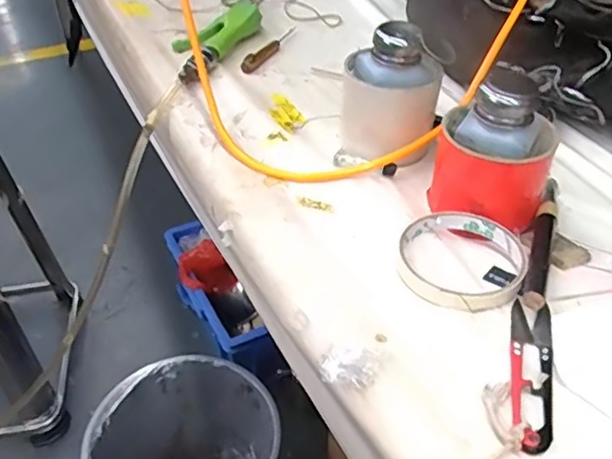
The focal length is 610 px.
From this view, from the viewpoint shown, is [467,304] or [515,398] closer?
[515,398]

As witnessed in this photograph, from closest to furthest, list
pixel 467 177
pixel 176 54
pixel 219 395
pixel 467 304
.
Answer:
pixel 467 304 < pixel 467 177 < pixel 176 54 < pixel 219 395

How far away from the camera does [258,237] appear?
0.445 metres

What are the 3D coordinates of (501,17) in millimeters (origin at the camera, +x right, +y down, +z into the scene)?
(175, -190, 545)

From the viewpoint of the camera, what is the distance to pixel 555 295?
385 mm

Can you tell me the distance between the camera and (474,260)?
41.9cm

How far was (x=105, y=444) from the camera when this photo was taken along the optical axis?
2.999ft

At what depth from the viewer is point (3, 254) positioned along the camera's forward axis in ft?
4.515

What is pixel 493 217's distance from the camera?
0.435 m

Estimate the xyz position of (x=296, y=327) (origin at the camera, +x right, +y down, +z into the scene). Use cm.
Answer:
(-0.6, 6.2, 38.8)

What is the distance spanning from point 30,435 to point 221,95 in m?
0.881

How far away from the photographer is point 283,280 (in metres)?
0.411

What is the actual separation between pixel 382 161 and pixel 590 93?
0.642 ft

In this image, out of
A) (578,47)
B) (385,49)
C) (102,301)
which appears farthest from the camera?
(102,301)

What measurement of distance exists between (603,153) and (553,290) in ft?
0.669

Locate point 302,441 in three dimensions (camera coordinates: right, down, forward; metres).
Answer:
(-0.006, 0.382, 1.094)

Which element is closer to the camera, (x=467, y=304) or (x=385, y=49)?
(x=467, y=304)

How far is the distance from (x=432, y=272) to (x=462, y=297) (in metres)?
0.037

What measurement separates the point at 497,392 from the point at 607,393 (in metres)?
0.058

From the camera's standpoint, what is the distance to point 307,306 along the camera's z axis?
39.1cm

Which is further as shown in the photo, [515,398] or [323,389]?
[323,389]

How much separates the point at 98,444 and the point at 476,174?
688 millimetres

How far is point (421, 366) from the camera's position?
0.347 m
